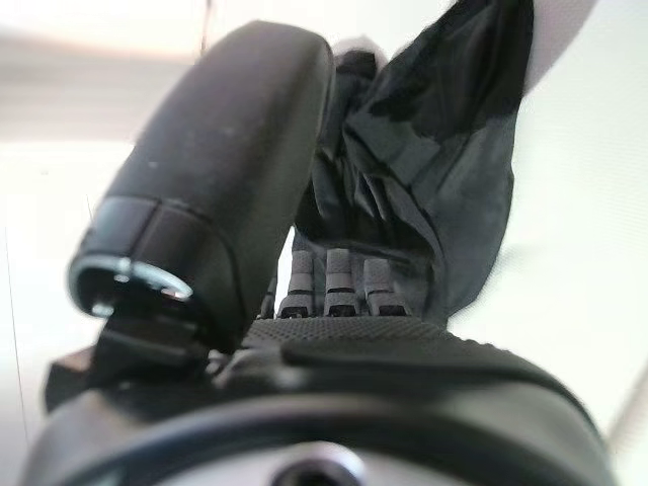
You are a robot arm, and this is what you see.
the depth at the surface at 432,98? (Unit: inches) Leave out the unit.
12.0
Checking: how far is the dark cloth at 444,151 from my camera right now? (Unit: inches) Leave out the unit.
12.2
Checking: how far is the surface at 412,95 from my camera right now? (Unit: inches) Leave out the unit.
12.6
What's the z-distance of the surface at 487,184 from the camera? (Unit: inches) Leave out the unit.
11.6
Estimate the camera's range to the surface at 442,249. (Unit: inches) Leave out the unit.
13.2
How far is the surface at 432,248 from me, looking through this camera? (Unit: inches) Leave out the unit.
13.5
